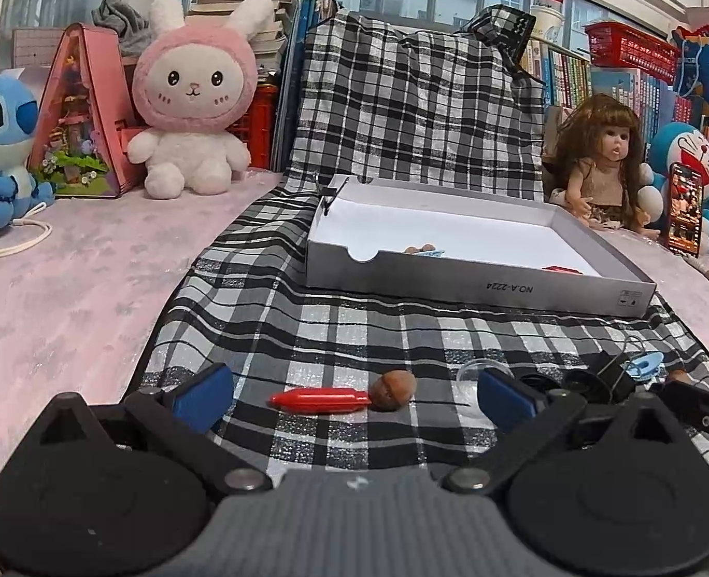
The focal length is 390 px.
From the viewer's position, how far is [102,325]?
7.92 inches

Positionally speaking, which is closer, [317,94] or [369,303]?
[369,303]

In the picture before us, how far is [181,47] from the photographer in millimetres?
357

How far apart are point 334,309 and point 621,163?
56.2cm

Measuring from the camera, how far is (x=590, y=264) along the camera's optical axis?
0.366 metres

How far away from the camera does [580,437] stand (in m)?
0.078

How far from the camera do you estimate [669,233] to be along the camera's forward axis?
47.9cm

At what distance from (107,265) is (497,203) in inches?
16.97

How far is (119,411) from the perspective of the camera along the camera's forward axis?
8.1cm

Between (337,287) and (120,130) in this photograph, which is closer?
(337,287)

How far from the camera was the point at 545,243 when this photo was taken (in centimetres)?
40.6

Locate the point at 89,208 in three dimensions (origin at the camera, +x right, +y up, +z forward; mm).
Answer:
(-325, 94, 385)

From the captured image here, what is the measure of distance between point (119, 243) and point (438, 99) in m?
0.469

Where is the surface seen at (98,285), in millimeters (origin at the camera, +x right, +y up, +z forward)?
(-188, 1, 239)

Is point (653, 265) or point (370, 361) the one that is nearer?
point (370, 361)

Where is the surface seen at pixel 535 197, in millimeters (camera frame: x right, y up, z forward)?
(275, 137, 531)

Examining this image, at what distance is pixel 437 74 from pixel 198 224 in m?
0.408

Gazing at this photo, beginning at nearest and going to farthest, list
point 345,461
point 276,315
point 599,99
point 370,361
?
1. point 345,461
2. point 370,361
3. point 276,315
4. point 599,99

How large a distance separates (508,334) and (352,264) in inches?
4.43

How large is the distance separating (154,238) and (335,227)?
0.568ft

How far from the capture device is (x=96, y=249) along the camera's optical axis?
0.947 ft

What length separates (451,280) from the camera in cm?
25.9

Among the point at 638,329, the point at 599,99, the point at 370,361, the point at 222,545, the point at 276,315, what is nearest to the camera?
the point at 222,545
